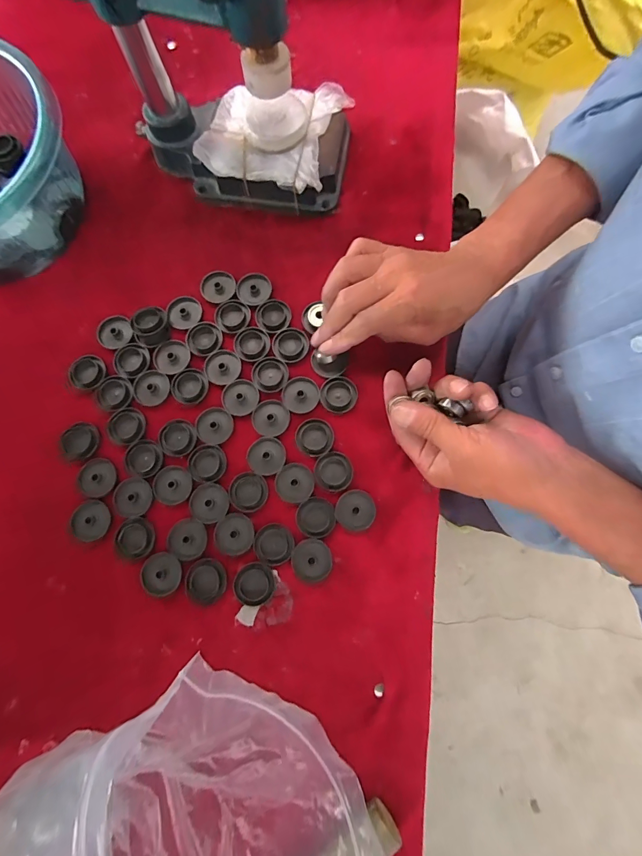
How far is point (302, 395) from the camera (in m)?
0.334
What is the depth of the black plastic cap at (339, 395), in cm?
33.6
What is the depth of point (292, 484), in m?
0.315
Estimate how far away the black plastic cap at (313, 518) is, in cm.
31.3
